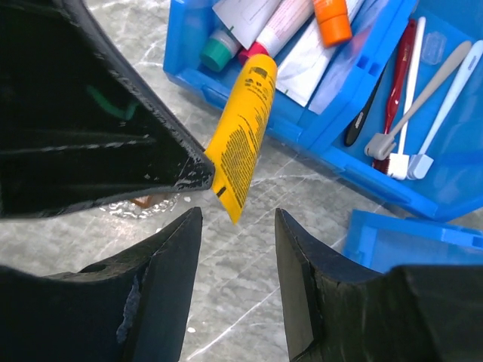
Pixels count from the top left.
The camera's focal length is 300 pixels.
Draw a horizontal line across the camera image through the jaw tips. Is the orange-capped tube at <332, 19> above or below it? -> The orange-capped tube at <332, 19> appears above the jaw tips in the camera image.
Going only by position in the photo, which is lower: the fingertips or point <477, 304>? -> Point <477, 304> is lower in the photo.
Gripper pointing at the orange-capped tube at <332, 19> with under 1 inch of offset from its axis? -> no
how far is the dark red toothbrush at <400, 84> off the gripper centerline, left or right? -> The arm's lateral step to align the jaws with the dark red toothbrush at <400, 84> is 6.9 inches right.
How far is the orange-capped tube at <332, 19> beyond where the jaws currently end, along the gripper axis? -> The orange-capped tube at <332, 19> lies ahead of the gripper tips, along the gripper axis, by 8.6 inches.
